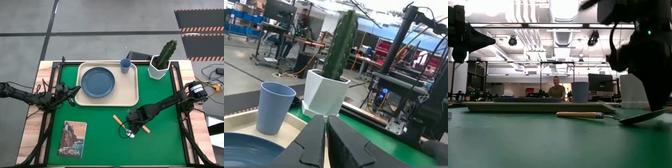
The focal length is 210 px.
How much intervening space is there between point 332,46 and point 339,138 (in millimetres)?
591

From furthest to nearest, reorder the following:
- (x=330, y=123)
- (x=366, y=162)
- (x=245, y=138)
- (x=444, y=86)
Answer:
(x=444, y=86) → (x=245, y=138) → (x=330, y=123) → (x=366, y=162)

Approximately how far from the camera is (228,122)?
0.412 meters

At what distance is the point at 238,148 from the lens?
347 mm

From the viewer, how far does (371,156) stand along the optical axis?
6.4 cm

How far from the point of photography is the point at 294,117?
550 millimetres

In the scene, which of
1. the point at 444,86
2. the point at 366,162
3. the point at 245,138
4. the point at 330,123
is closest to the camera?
the point at 366,162

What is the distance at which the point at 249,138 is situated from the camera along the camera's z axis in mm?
366

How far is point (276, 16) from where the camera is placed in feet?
16.471

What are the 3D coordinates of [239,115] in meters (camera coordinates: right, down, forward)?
(-0.220, 0.071, 0.445)

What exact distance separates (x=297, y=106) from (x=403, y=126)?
0.392 metres

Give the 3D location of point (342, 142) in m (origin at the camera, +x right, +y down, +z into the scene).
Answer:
(0.002, 0.021, 0.074)

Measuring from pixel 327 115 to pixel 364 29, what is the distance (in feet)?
18.539

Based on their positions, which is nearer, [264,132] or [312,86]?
[264,132]

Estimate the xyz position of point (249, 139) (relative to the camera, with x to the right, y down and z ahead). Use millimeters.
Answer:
(-160, 104, 365)

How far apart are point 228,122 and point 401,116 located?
646 mm

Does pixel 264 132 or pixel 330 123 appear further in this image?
pixel 264 132

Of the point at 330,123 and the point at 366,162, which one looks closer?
the point at 366,162

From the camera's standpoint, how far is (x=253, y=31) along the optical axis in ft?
18.951

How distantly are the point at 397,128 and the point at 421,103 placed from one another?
0.138m

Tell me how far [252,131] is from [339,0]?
5.991m

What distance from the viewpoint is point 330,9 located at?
598.4 centimetres

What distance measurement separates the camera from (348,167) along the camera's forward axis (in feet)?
0.227
